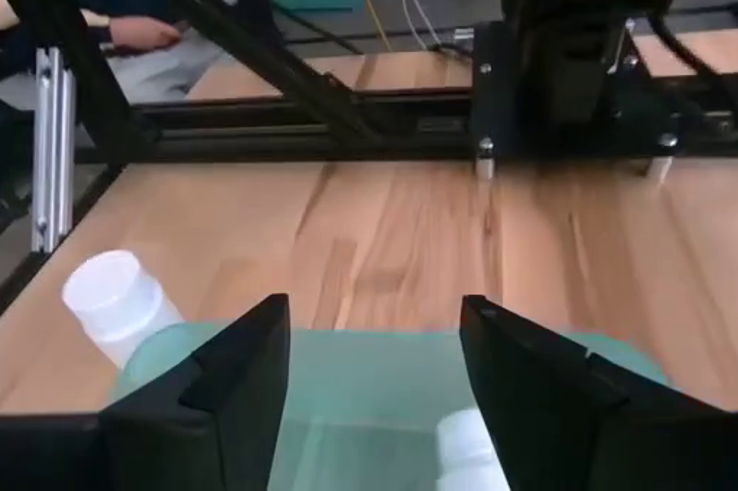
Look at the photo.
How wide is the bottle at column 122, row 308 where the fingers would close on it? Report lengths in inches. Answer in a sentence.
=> The bottle at column 122, row 308 is approximately 1.4 in in width.
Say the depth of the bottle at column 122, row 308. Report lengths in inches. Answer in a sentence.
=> The depth of the bottle at column 122, row 308 is 8.2 in.
